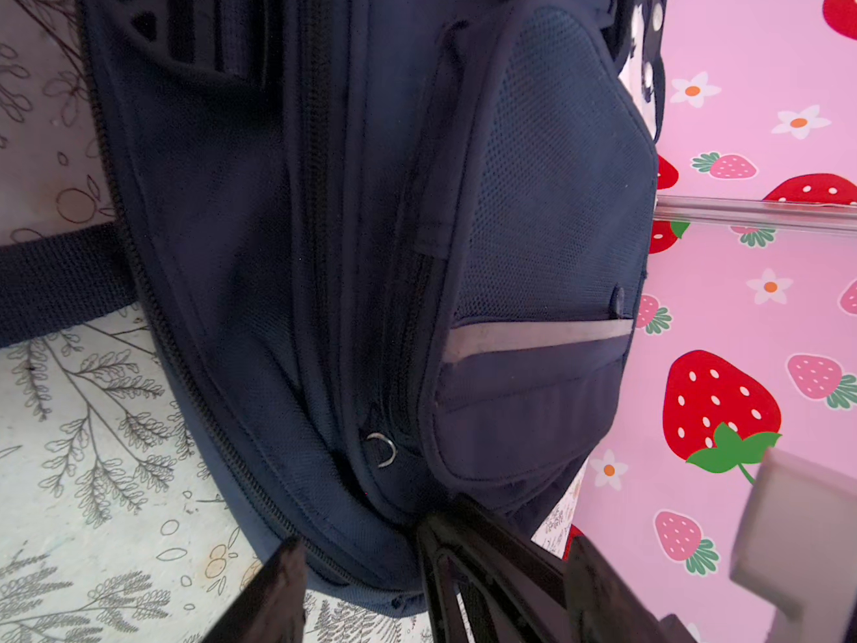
[request] Should a planner that only sees the right half of the picture be able to grasp the zip @ (146, 301)?
A) no
B) yes
[reply] A
[request] Seen from the camera, to align the gripper with the zip @ (146, 301), should I move the zip @ (146, 301) left or right?
A) right
B) left
[reply] A
